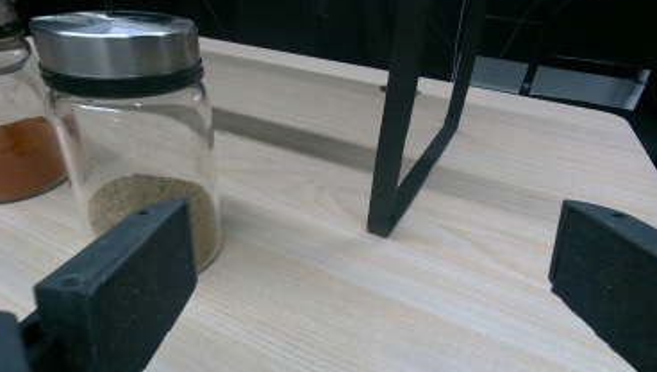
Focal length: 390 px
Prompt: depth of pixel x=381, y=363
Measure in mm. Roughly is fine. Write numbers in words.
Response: Ninety-four millimetres

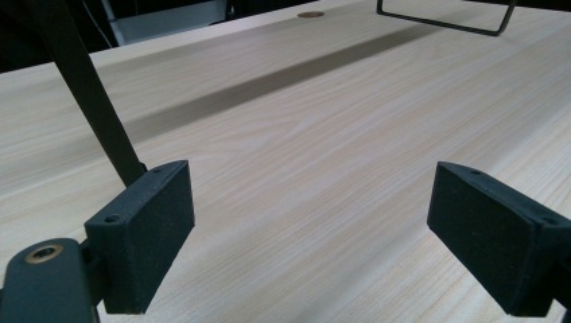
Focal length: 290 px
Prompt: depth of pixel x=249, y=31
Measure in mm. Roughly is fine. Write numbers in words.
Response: Four hundred seven millimetres

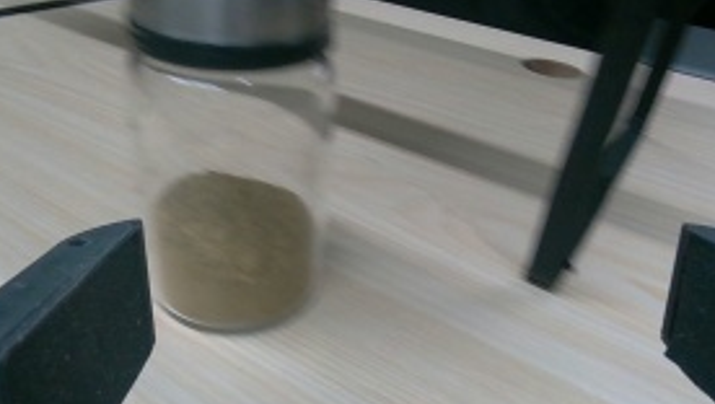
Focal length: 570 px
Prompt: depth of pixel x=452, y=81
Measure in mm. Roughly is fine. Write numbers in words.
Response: Two hundred sixty-two millimetres

